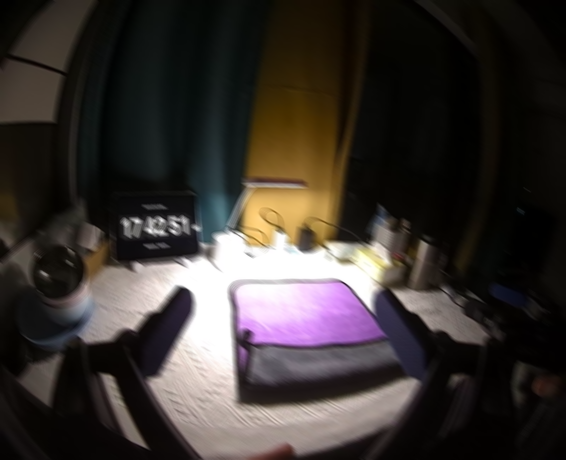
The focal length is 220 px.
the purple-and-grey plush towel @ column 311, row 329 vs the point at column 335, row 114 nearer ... The purple-and-grey plush towel @ column 311, row 329.
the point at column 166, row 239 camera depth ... 52.5 cm.
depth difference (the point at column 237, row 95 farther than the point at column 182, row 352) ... 23.8 cm.
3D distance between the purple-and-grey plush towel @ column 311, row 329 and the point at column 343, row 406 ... 17.5 cm.
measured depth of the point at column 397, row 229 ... 71.6 cm.
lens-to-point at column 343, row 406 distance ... 22.8 cm.
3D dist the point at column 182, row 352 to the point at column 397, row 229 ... 75.5 cm.
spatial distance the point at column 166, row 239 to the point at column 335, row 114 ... 58.0 cm.
